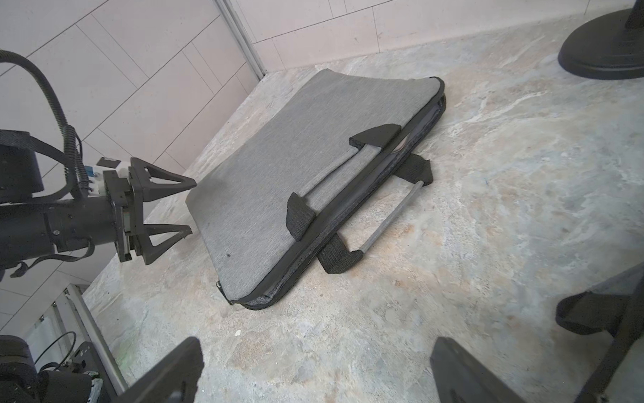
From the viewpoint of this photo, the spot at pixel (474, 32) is 43.8 centimeters away.
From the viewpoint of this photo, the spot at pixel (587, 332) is 17.2 centimeters away.
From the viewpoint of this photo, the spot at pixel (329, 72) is 52.7 centimeters away.
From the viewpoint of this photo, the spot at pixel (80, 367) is 35.6 centimeters away.
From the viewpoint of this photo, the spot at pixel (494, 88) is 35.0 centimeters away.
